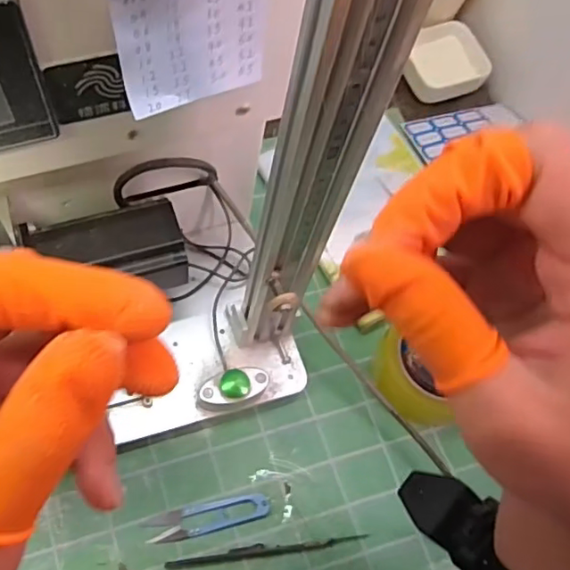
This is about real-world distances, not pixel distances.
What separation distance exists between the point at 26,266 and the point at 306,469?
1.288ft

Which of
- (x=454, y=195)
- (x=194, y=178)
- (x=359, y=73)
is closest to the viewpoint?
(x=454, y=195)

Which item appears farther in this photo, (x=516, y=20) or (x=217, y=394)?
(x=516, y=20)

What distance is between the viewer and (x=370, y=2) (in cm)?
20.7

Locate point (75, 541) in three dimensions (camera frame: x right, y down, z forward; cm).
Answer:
(-17.0, 21.0, 42.2)

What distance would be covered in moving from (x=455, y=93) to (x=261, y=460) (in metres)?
0.440

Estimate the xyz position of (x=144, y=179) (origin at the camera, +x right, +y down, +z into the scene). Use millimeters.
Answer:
(-112, -81, 445)

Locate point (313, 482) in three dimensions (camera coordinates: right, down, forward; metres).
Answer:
(0.023, 0.168, 0.471)

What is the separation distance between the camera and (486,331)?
171 millimetres

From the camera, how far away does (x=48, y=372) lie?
0.387ft

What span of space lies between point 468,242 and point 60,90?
21.5 centimetres

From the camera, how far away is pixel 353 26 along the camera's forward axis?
214mm

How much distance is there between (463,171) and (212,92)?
19.6 cm

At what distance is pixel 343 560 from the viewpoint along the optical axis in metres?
0.447

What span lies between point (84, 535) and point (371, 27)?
0.410m

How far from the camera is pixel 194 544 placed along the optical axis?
0.431m

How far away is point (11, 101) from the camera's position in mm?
279

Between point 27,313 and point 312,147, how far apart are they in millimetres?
170

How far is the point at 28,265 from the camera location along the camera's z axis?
12.7cm

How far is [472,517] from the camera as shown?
29.7 cm

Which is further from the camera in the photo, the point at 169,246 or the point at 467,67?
the point at 467,67

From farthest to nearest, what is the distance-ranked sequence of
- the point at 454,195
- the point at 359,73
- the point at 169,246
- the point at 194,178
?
the point at 194,178, the point at 169,246, the point at 359,73, the point at 454,195
